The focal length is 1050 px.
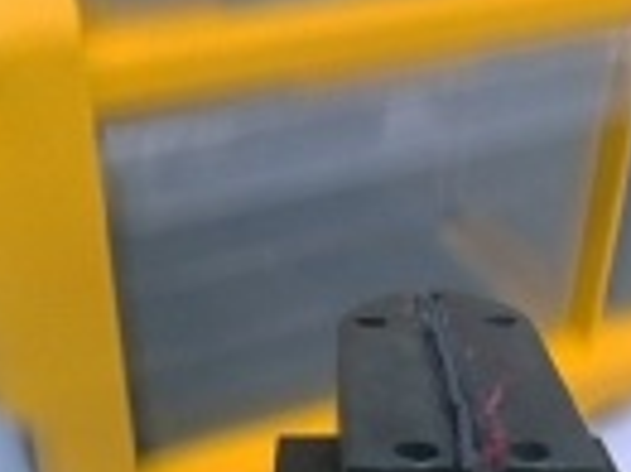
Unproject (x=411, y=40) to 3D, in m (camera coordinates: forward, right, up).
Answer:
(0.194, 0.018, 0.035)

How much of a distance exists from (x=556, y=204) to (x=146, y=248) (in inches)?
3.88

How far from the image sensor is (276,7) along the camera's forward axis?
18.7cm

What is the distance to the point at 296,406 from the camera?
0.235 meters

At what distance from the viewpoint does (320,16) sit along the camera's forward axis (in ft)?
0.612

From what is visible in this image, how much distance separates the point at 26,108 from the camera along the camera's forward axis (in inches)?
6.28

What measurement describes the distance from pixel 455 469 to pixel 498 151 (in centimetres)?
14.8

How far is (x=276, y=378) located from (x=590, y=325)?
0.273 feet

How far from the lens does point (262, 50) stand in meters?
0.181

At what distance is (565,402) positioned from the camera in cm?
9.4

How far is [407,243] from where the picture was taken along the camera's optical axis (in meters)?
0.227

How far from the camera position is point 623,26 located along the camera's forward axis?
214 millimetres

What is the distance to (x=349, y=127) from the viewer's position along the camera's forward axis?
194 mm

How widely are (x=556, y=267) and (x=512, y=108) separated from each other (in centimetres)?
5.7

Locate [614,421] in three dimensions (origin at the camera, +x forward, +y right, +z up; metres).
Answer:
(0.273, 0.079, -0.049)

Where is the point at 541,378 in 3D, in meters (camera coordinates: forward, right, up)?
(0.100, 0.022, -0.014)
